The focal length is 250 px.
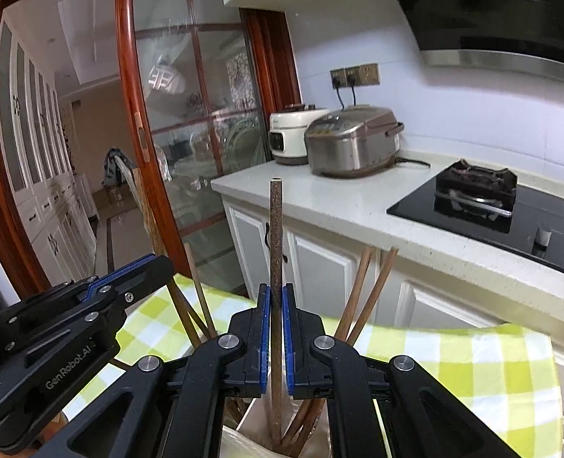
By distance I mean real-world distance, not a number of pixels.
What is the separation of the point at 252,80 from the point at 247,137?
1.064ft

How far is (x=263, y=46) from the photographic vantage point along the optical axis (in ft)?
3.648

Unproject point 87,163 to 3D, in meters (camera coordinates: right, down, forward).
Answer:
(-3.732, -1.269, 3.730)

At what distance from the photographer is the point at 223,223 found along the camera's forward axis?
1.337 metres

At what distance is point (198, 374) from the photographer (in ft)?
0.203

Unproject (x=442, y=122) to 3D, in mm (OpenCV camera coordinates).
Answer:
(588, -387, 737)

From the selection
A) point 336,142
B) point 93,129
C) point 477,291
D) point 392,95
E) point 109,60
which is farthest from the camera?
point 93,129

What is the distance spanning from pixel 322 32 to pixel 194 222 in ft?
3.710

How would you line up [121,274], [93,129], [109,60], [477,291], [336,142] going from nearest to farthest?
[121,274]
[477,291]
[336,142]
[109,60]
[93,129]

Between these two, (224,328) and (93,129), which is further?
(93,129)

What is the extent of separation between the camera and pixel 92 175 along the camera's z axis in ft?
12.777

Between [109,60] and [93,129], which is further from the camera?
[93,129]

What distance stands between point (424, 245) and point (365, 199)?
0.243 m

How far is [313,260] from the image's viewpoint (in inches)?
28.07

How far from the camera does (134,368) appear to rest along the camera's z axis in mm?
60

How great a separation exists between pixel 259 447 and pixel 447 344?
1.026 feet

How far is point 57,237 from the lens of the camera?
129.1 centimetres

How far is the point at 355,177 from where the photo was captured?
766mm

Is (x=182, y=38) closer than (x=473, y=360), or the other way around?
(x=473, y=360)

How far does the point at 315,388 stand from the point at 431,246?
393mm

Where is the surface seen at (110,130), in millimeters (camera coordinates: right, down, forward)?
(-3367, -1961, 3914)

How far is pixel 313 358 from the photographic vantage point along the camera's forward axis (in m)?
0.076

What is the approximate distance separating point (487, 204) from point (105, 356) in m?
0.660
